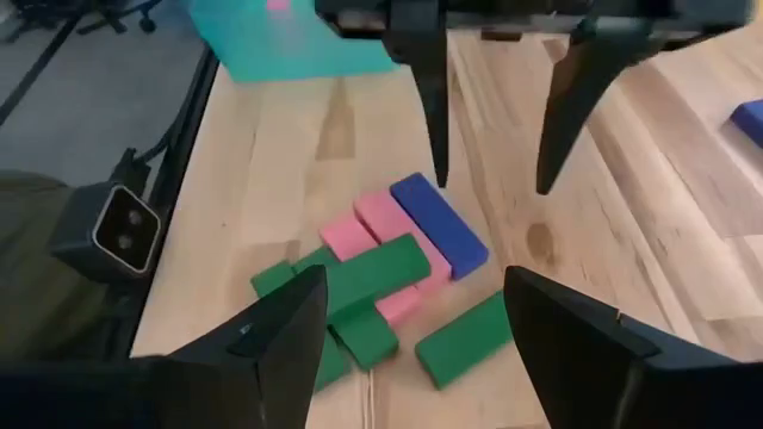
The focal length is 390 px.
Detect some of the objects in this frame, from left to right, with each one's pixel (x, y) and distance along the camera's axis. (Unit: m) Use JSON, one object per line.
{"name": "pink wooden block", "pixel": [346, 236], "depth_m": 0.237}
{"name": "green wooden block", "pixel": [354, 284], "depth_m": 0.204}
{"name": "green wooden block", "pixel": [367, 335], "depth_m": 0.202}
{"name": "pink wooden block", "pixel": [382, 215], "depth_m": 0.244}
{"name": "blue wooden block", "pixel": [439, 222], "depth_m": 0.240}
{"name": "green wooden block", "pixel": [447, 353], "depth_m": 0.196}

